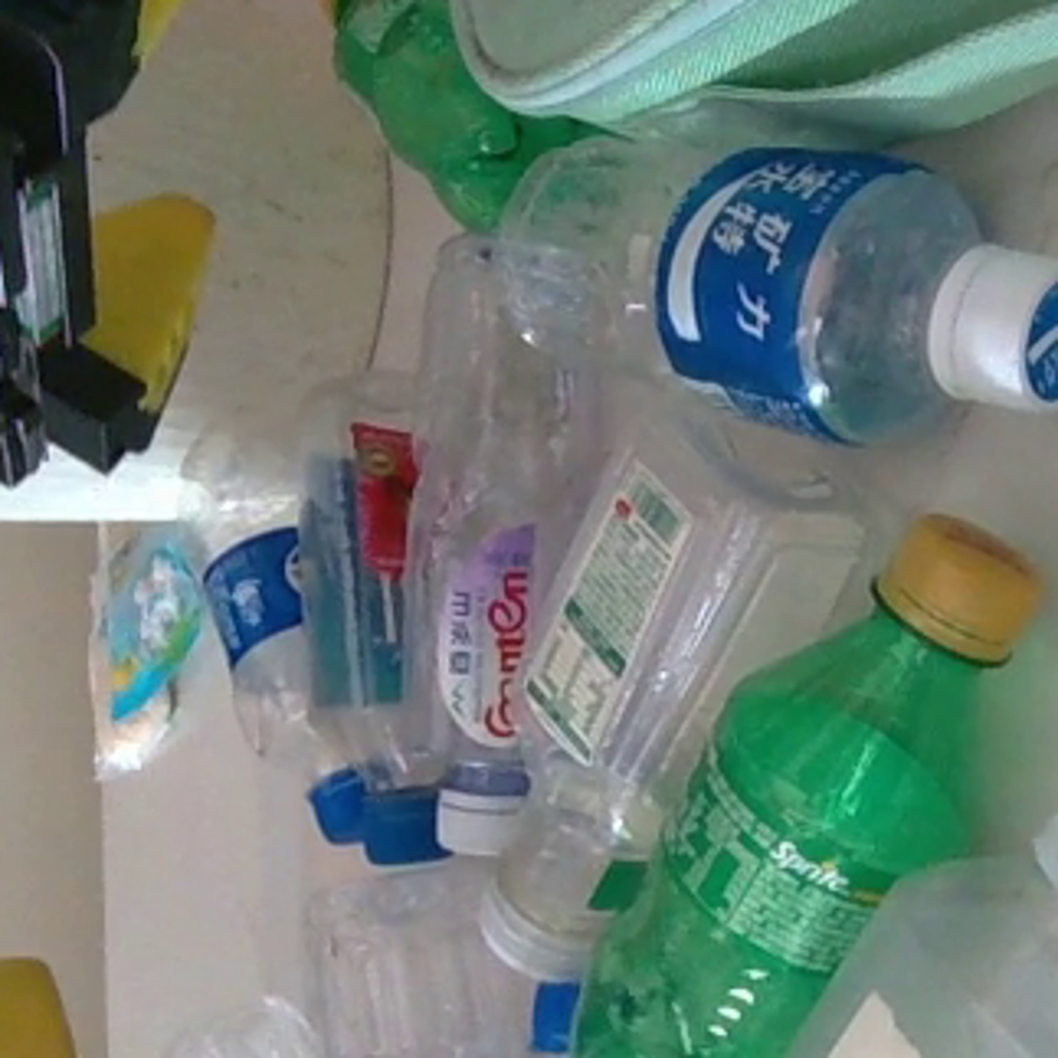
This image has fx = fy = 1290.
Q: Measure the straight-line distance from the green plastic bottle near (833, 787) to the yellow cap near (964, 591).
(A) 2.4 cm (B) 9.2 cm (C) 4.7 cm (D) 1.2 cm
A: C
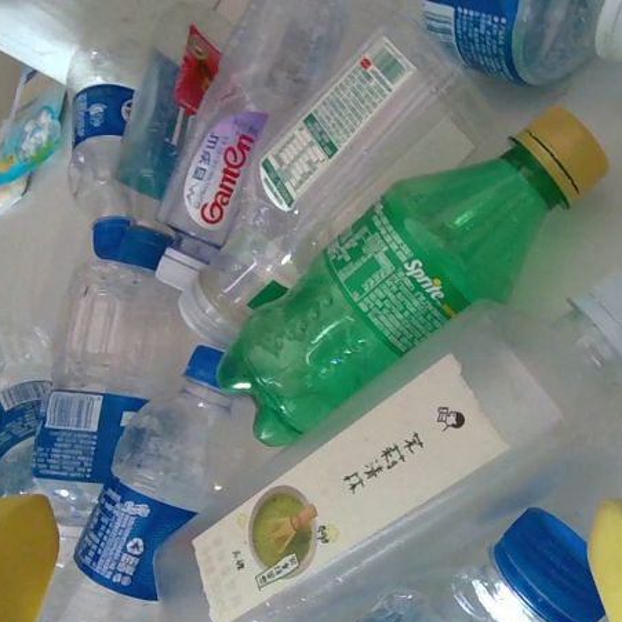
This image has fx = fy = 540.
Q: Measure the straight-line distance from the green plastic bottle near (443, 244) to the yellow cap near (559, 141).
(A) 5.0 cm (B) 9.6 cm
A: A
